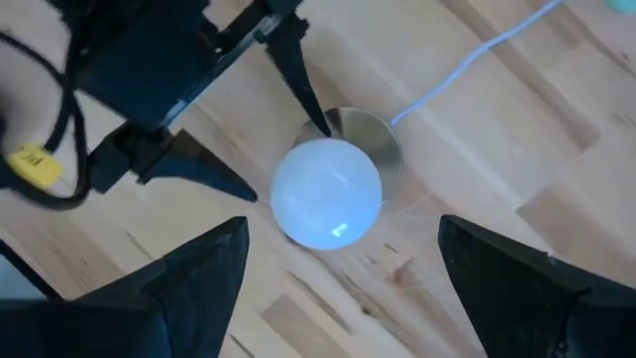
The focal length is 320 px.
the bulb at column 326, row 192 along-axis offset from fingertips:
59 mm
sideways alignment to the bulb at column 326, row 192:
left 6 mm
